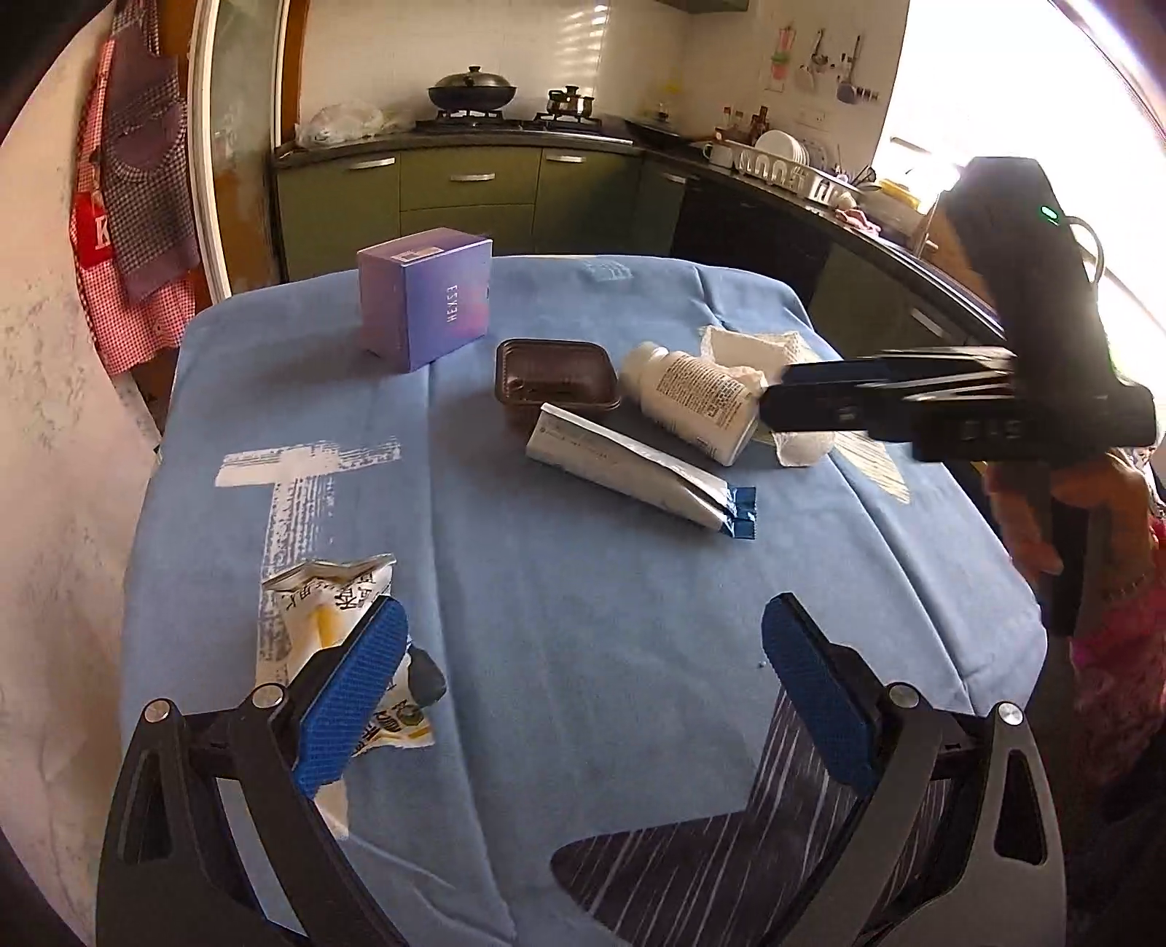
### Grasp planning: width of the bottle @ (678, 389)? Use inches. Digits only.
1.8

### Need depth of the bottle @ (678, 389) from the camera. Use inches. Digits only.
9.7

